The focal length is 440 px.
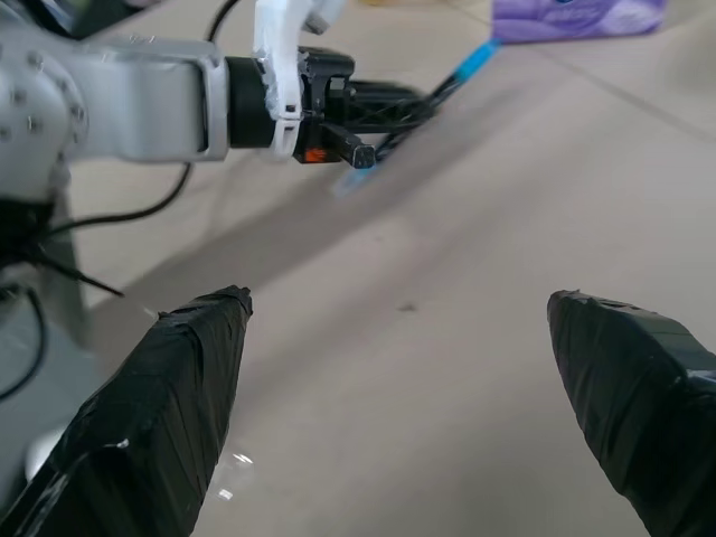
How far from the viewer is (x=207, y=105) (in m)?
0.226

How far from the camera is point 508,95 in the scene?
0.319m

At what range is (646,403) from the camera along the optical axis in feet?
0.218

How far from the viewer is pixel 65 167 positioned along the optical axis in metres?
0.209

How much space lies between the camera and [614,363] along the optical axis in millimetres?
75

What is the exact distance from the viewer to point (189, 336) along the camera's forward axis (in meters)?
0.072

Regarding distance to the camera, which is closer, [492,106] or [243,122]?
[243,122]

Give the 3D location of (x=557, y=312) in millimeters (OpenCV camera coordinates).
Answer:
(46, 10, 98)

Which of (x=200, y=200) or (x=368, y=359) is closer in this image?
(x=368, y=359)

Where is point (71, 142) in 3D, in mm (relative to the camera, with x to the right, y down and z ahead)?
(-131, -59, 204)

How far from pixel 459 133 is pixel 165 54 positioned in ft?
0.630

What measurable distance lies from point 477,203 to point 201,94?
168mm

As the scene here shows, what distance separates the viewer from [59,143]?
198mm

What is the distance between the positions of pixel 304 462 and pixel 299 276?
0.109 metres

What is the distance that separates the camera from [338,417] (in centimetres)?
22.0

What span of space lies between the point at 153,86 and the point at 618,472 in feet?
0.755

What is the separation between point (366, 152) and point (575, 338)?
6.58 inches

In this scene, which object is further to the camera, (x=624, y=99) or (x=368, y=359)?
(x=624, y=99)

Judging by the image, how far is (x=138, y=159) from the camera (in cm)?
22.5

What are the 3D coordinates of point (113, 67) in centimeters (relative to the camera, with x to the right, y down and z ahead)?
(-10.9, -9.2, 19.9)

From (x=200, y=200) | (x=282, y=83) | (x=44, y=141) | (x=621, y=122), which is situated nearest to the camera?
(x=44, y=141)

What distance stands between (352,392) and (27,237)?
0.178 m

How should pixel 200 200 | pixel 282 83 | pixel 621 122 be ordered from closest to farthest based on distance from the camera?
pixel 282 83 < pixel 621 122 < pixel 200 200
